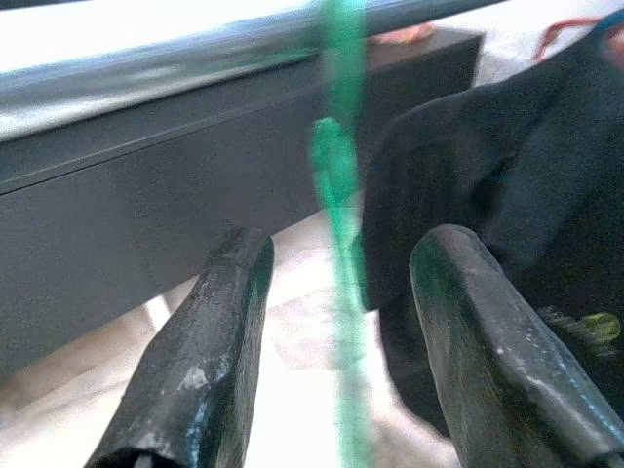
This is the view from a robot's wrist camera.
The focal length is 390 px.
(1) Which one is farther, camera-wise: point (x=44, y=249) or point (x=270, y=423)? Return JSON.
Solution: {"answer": "point (x=270, y=423)"}
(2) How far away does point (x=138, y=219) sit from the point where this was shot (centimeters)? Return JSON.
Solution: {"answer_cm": 67.1}
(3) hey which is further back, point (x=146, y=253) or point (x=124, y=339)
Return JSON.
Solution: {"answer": "point (x=124, y=339)"}
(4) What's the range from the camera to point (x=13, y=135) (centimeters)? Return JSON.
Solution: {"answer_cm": 60.3}
